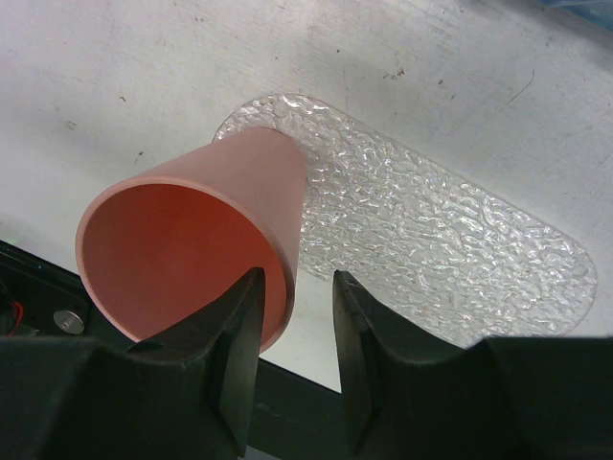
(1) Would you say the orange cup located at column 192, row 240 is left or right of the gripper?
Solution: left
